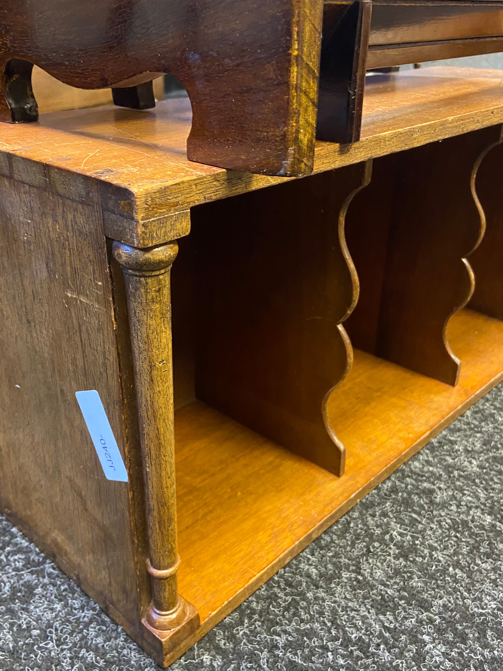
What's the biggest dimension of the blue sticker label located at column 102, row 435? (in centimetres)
I'd put the blue sticker label located at column 102, row 435 at 6.3 centimetres.
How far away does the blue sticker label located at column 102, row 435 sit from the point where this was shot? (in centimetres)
The camera is 60.7 centimetres from the blue sticker label located at column 102, row 435.
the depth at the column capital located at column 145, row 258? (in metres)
It's about 0.521 metres away.
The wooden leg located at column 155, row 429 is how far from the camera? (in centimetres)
Looks like 57.8 centimetres.
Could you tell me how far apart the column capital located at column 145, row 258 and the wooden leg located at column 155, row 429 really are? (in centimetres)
Roughly 11.5 centimetres.
